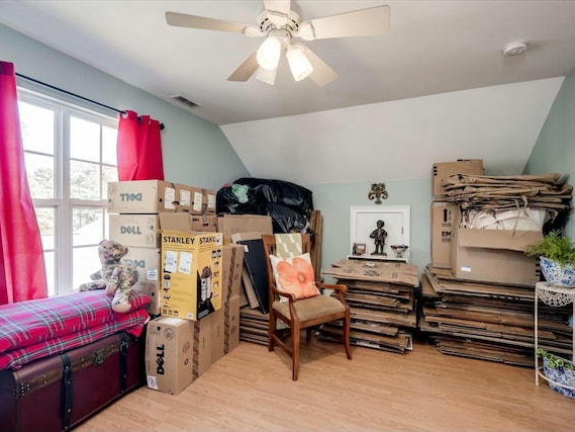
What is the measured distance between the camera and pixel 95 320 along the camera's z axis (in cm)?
182

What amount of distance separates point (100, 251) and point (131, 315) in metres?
0.49

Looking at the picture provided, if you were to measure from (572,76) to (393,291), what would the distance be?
2.31 metres

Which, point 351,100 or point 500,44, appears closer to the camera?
point 500,44

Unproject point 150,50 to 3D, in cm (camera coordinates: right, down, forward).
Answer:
(-101, -123, 216)

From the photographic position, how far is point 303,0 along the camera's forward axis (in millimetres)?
1617

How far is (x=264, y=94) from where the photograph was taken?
9.41 ft

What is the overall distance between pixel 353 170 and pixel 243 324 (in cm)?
231

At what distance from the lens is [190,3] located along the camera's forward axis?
1.69 meters

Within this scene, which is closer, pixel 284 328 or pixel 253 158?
pixel 284 328

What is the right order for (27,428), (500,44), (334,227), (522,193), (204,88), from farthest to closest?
(334,227) > (204,88) > (522,193) > (500,44) > (27,428)

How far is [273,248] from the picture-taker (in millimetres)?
2863

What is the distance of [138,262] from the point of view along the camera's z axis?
2268 mm

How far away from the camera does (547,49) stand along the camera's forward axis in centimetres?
203

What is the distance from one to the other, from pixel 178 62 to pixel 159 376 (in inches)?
92.9

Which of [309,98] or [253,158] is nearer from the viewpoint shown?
[309,98]

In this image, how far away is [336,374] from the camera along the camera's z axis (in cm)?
224

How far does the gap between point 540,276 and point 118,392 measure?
329 centimetres

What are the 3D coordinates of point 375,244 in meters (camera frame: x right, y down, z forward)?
(1.15, 0.37, 3.75)

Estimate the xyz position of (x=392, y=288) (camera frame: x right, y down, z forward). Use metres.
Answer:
(1.00, 0.69, 2.73)

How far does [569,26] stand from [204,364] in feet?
11.2

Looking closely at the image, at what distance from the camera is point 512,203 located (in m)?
2.36

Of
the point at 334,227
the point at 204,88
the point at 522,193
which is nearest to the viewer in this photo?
the point at 522,193
